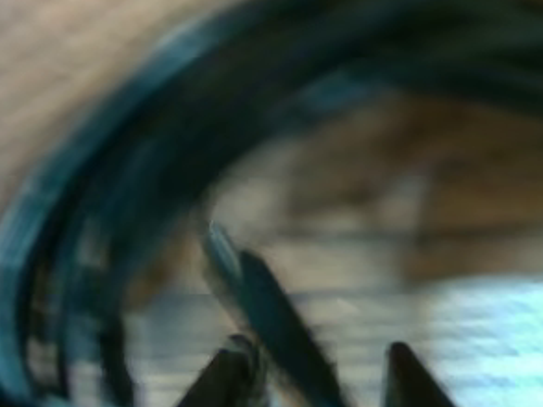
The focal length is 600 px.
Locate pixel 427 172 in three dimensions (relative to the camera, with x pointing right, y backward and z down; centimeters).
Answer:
(2.7, -10.0, -0.5)

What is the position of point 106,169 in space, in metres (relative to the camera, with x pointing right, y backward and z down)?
(-0.033, -0.125, -0.007)

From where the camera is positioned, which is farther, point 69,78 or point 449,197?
point 69,78

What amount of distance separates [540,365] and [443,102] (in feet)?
0.17

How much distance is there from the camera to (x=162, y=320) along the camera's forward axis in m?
0.14

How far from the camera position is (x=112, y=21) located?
0.11 metres

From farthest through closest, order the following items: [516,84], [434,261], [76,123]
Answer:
[76,123], [434,261], [516,84]

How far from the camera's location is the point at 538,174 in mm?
92

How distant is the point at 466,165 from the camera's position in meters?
0.10

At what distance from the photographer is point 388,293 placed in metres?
0.11

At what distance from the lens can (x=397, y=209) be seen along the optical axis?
0.344 feet

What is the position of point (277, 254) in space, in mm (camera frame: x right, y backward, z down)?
(2, -120, 10)

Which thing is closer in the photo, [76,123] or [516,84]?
[516,84]

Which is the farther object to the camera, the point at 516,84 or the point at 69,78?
the point at 69,78

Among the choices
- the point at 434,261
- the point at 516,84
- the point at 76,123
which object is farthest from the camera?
the point at 76,123

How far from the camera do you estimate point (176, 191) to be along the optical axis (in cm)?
12.1

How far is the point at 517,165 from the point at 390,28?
0.098 ft

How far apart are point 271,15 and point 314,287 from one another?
0.05 m

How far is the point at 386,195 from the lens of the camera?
0.10 meters

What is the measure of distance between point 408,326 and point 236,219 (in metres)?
0.04

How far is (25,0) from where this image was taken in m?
0.12

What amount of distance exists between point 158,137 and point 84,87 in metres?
0.02
